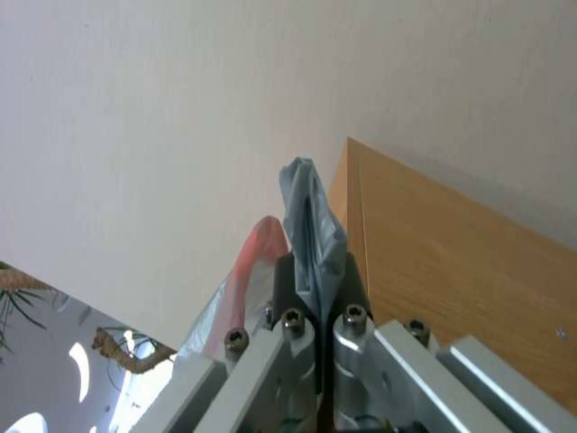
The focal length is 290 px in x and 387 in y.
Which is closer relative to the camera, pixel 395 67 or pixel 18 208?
pixel 395 67

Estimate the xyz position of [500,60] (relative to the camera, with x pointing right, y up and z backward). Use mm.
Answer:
(248, 137, -340)

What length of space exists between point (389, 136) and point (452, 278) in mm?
215

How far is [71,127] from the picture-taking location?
45.4cm

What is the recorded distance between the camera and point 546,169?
37.1cm

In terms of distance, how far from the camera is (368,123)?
1.261 feet

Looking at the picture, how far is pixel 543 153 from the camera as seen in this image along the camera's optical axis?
0.37 meters

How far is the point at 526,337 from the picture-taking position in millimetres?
184

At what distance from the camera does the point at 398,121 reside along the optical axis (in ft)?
1.24

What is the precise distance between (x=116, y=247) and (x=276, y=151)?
332 mm

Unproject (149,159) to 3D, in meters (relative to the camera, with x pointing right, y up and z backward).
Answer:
(-0.216, 0.066, -0.451)

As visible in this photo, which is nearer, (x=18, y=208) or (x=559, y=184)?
(x=559, y=184)

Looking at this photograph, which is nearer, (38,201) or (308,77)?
(308,77)

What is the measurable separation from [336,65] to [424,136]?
13.4cm

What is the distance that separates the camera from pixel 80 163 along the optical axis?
1.556ft

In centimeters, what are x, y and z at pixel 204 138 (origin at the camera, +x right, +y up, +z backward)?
(-12.5, 8.5, -42.5)

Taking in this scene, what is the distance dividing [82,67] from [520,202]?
627 millimetres

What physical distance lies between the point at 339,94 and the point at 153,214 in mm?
330

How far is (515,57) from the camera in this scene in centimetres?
33.6

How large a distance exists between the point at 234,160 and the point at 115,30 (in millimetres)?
205

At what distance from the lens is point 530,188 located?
14.99 inches
